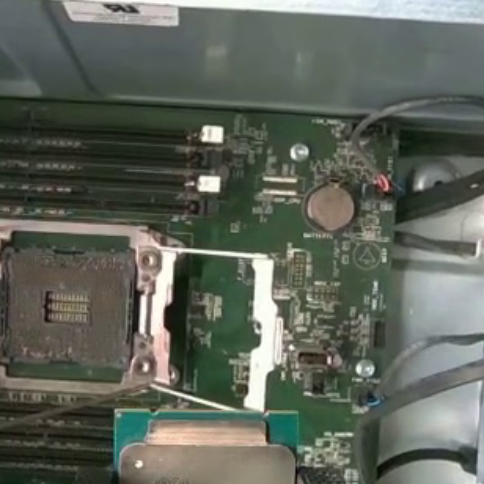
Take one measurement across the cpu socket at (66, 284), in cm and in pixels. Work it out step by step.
Physical size: about 7.5 cm
Edges: (63, 390), (68, 223)
Size in the image = sqrt((68 - 63)^2 + (390 - 223)^2) = 167 px
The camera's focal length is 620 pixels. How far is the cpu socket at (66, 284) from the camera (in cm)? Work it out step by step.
Distance = focal length * physical size / size in the image = 620 * 7.5 / 167 = 27.8 cm
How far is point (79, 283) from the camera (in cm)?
27.7
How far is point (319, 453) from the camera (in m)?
0.283
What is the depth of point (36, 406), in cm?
28.1
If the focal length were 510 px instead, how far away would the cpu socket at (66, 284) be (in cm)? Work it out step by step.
Distance = focal length * physical size / size in the image = 510 * 7.5 / 167 = 22.9 cm
